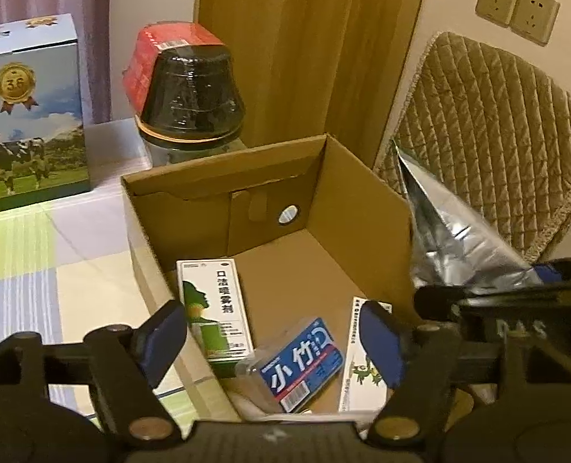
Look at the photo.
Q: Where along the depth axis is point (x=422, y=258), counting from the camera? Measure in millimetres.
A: 221 millimeters
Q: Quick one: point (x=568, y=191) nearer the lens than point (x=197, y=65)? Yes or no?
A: no
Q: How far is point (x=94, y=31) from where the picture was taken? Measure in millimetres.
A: 1165 millimeters
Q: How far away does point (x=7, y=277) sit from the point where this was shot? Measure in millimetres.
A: 371 millimeters
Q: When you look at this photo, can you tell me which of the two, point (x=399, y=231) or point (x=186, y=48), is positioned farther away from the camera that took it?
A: point (x=186, y=48)
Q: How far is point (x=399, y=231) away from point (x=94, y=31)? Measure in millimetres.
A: 1262 millimeters
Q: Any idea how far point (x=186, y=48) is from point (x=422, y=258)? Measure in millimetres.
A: 352 millimeters
